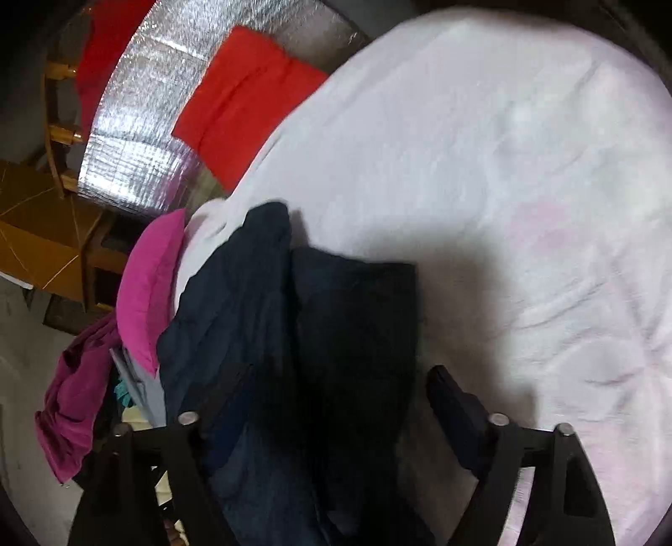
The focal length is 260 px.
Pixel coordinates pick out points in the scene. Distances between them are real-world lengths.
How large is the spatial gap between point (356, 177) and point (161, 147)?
80.7 cm

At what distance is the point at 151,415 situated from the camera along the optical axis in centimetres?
59.1

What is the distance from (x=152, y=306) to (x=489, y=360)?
1.971ft

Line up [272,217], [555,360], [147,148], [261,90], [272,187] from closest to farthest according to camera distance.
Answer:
1. [555,360]
2. [272,217]
3. [272,187]
4. [261,90]
5. [147,148]

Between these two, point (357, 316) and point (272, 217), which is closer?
point (357, 316)

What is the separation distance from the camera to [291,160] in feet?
1.065

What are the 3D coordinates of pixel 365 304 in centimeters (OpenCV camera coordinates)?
(1.3, 0.5, 13.6)

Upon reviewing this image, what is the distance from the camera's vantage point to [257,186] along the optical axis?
0.392 metres

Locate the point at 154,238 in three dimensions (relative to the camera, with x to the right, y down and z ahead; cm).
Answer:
(-39.4, -11.9, 43.7)

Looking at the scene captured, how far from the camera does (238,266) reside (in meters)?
0.196

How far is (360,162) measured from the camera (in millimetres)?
213

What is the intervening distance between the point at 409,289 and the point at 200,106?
2.436 feet

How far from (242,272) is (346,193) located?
4.35 inches

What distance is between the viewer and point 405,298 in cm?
13.4

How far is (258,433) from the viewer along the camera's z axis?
126mm

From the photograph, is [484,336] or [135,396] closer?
[484,336]

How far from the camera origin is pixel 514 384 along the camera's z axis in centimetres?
9.3

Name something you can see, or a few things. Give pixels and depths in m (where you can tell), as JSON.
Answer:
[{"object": "magenta garment", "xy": [75, 398]}, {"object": "bedsheet", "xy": [504, 167], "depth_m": 0.117}]
